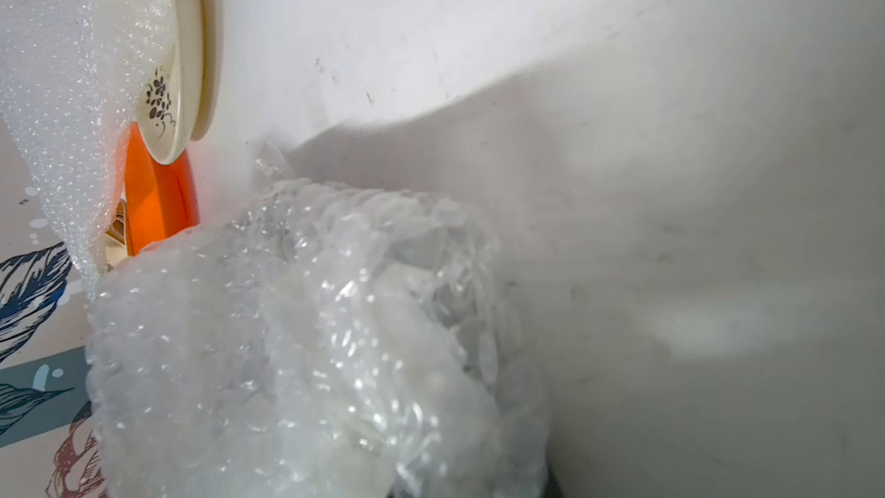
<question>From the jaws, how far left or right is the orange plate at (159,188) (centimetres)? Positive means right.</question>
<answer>-21.2</answer>
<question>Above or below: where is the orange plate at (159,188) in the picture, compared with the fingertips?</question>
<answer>Above</answer>
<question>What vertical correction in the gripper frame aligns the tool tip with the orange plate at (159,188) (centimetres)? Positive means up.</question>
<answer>-2.3</answer>
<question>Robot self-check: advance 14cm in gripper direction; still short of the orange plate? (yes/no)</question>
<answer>Yes</answer>
